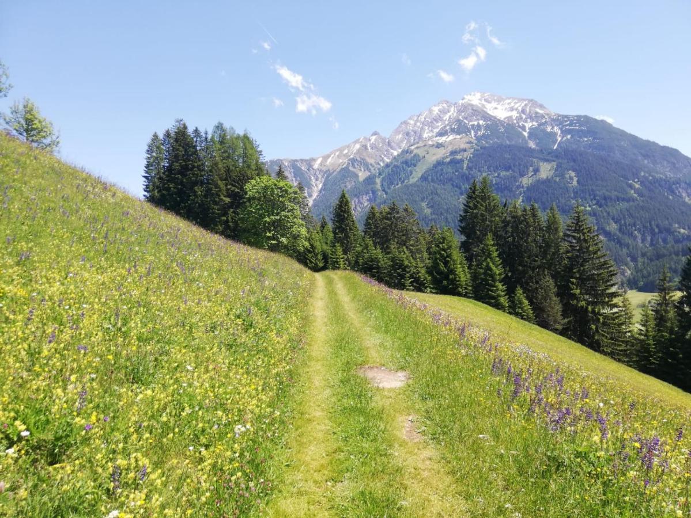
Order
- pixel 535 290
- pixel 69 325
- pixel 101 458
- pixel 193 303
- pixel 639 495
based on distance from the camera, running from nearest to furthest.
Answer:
pixel 101 458, pixel 639 495, pixel 69 325, pixel 193 303, pixel 535 290

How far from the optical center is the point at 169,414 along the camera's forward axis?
5.28 metres

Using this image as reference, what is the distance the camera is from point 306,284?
2592cm

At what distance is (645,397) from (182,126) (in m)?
73.7

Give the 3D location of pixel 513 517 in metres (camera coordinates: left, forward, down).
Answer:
(-2.35, 4.55, 3.63)

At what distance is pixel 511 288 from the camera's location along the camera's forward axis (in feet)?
206

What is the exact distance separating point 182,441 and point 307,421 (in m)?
2.90

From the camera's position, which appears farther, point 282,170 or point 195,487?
point 282,170

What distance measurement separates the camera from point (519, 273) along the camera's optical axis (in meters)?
62.9

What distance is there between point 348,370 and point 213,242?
1300 cm

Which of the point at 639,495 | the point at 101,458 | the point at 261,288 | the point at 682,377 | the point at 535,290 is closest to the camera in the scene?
the point at 101,458

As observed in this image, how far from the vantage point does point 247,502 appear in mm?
4500

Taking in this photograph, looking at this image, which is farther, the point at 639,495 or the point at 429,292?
the point at 429,292

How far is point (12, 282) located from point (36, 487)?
5.21 metres

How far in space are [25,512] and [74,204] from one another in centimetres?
1296

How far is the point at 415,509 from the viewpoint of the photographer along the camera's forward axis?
4.73 metres

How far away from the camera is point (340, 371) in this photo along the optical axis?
10094 mm

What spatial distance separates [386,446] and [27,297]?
744 cm

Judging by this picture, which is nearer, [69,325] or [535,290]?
[69,325]

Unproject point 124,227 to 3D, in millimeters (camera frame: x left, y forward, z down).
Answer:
(8910, 13094, -1268)

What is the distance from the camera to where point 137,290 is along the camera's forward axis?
8.52 metres

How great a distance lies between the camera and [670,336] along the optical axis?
43.3 metres

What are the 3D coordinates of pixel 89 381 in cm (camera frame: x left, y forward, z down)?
(386, 489, 185)
